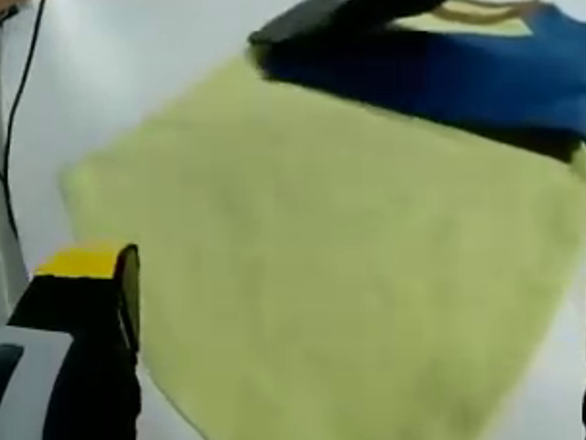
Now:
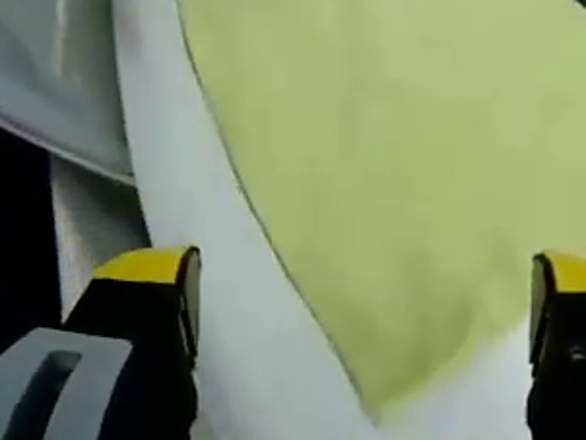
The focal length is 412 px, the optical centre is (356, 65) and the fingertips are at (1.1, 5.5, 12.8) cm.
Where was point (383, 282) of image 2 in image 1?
out of view
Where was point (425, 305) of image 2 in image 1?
out of view
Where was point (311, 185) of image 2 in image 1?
[229, 381]
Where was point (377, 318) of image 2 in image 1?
out of view
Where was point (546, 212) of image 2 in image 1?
[460, 334]
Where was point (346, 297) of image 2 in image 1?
out of view
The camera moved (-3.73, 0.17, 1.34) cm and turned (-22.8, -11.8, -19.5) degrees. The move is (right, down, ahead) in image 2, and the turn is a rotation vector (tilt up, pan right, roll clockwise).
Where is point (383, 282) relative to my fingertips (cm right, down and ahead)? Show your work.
Same point in image 1: out of view, so can't triangulate
Estimated depth ≈ 14.9 cm
Right of the camera ≈ 1.1 cm
Down from the camera ≈ 8.7 cm
Offset = (right, down, depth) − fingertips = (1.1, 8.7, 14.9) − (1.1, 5.5, 12.8) = (0.0, 3.2, 2.1) cm
Between the fingers? no
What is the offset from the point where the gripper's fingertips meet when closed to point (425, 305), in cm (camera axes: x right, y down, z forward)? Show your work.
Same point in image 1: out of view, so can't triangulate
Estimated depth ≈ 14.1 cm
Right of the camera ≈ 2.7 cm
Down from the camera ≈ 9.5 cm
Offset = (right, down, depth) − fingertips = (2.7, 9.5, 14.1) − (1.1, 5.5, 12.8) = (1.6, 4.0, 1.3) cm
Between the fingers? no
